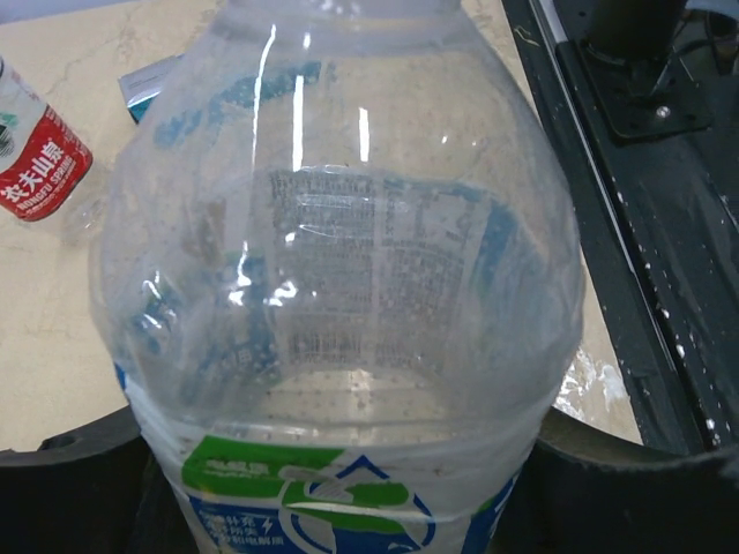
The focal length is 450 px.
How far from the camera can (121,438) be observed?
0.247ft

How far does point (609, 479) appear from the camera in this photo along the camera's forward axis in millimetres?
55

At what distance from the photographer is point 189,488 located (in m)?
0.066

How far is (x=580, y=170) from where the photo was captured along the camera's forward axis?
33.7 centimetres

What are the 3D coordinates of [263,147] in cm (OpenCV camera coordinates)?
(-7.2, -8.5, 28.7)

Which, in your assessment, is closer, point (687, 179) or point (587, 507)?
point (587, 507)

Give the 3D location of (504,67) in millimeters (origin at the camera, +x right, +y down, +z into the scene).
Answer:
(112, -187, 393)

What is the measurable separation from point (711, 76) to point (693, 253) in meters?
0.168

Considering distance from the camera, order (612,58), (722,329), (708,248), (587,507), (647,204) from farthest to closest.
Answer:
(612,58)
(647,204)
(708,248)
(722,329)
(587,507)

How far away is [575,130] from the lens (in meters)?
0.356

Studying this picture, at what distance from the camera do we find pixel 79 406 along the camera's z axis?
0.300 metres

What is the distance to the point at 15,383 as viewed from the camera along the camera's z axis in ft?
1.034

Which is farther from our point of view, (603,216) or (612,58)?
(612,58)

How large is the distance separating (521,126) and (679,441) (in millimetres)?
236

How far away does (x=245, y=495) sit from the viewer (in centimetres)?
6.3

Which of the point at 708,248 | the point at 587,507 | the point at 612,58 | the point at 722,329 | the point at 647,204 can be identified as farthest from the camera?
the point at 612,58

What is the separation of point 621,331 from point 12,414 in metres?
0.406

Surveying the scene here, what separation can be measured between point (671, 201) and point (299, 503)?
1.101ft

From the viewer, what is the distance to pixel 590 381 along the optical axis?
0.863 ft

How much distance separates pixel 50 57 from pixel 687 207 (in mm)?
656

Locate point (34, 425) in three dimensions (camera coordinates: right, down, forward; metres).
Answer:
(-0.230, 0.097, 0.298)

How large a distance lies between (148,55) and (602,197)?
480 millimetres

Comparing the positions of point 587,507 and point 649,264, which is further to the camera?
point 649,264
